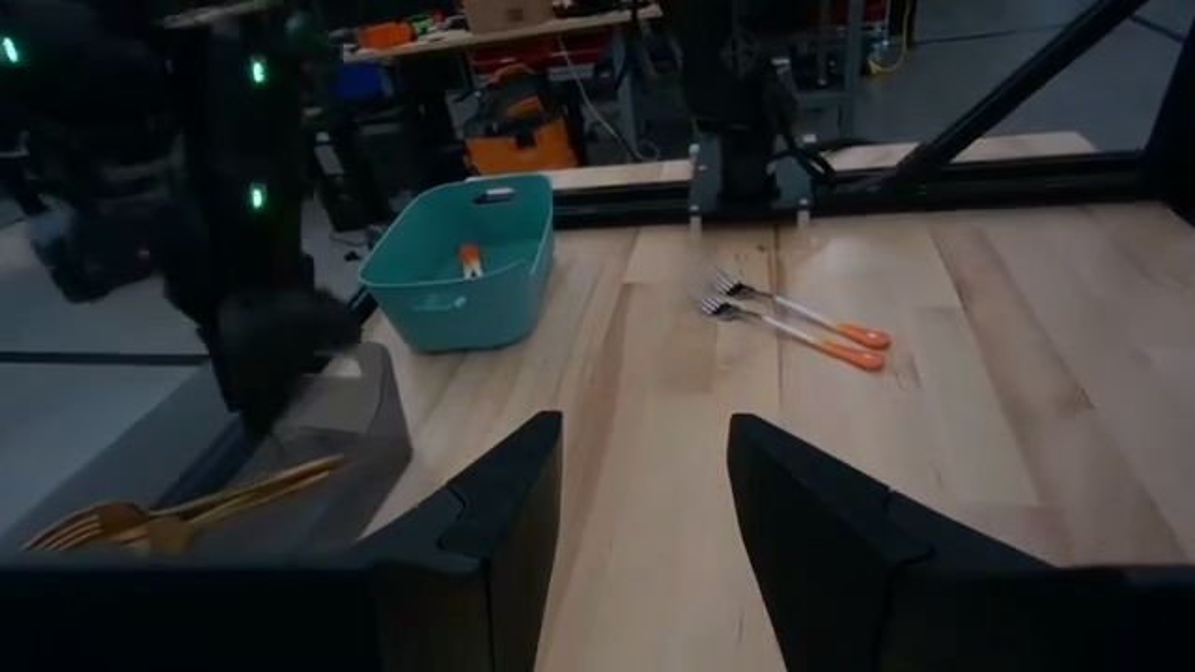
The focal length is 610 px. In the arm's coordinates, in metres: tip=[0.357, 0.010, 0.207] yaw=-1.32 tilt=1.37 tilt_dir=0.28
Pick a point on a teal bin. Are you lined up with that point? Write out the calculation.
Teal bin: pixel (450, 310)
Going straight down, the gripper lands: below the image
Gap right in the image ≈ -0.153 m
Gap up in the image ≈ 0.340 m
Image right, in the arm's axes = (cos(yaw), sin(yaw)) = (cos(-1.32), sin(-1.32)) = (0.248, -0.969)
Image up, in the arm's axes = (-sin(yaw), cos(yaw)) = (0.969, 0.248)
Move = gap right × image right + gap up × image up = -0.153 × (0.248, -0.969) + 0.340 × (0.969, 0.248) = (0.292, 0.233) m
New position = tip + move = (0.357, 0.010) + (0.292, 0.233) = (0.649, 0.243) m
Distance to move = √(0.292² + 0.233²) = 0.374 m
Lined up (within 0.02 m)? 0.374 ≥ 0.02, so no
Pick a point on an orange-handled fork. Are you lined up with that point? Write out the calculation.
Orange-handled fork: pixel (869, 336)
Going straight down, the gripper lands: below the image
Gap right in the image ≈ 0.162 m
Gap up in the image ≈ 0.301 m
Image right, in the arm's axes = (cos(yaw), sin(yaw)) = (cos(-1.32), sin(-1.32)) = (0.248, -0.969)
Image up, in the arm's axes = (-sin(yaw), cos(yaw)) = (0.969, 0.248)
Move = gap right × image right + gap up × image up = 0.162 × (0.248, -0.969) + 0.301 × (0.969, 0.248) = (0.332, -0.082) m
New position = tip + move = (0.357, 0.010) + (0.332, -0.082) = (0.689, -0.072) m
Distance to move = √(0.332² + (-0.082)²) = 0.342 m
Lined up (within 0.02 m)? 0.342 ≥ 0.02, so no
